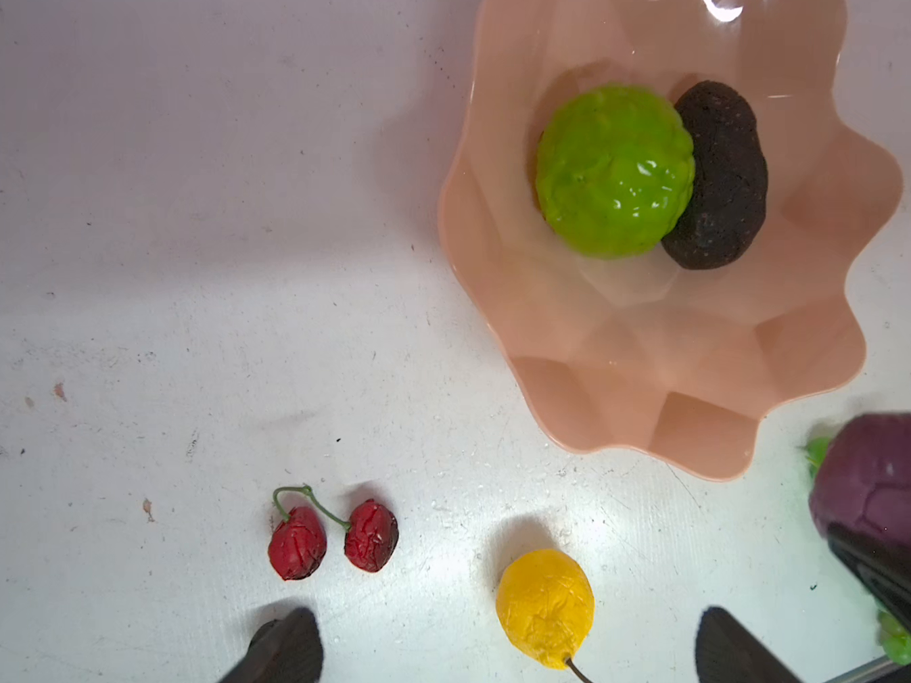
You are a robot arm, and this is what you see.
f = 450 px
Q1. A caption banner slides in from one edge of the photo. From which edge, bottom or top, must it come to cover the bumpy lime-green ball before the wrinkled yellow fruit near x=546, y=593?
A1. Top

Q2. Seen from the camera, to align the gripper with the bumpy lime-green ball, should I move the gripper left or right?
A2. Right

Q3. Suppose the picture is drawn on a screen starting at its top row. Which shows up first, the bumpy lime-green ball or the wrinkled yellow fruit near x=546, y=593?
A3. The bumpy lime-green ball

